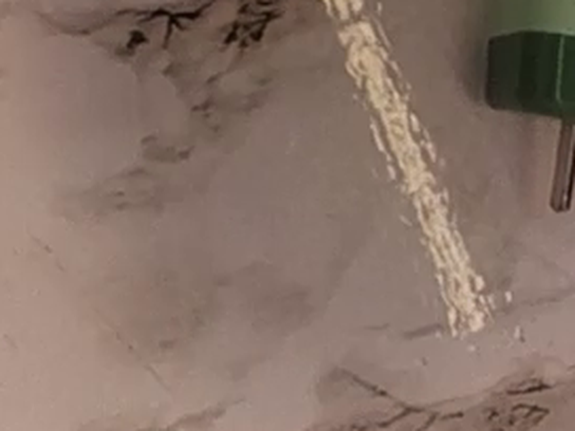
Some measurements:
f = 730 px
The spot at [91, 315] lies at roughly 139 millimetres from the camera.
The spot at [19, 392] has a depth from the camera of 142 millimetres.
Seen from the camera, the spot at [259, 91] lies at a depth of 132 millimetres.
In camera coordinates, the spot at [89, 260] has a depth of 137 millimetres.
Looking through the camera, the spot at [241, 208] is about 136 millimetres away.
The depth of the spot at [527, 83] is 110 millimetres.
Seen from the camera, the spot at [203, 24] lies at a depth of 129 millimetres.
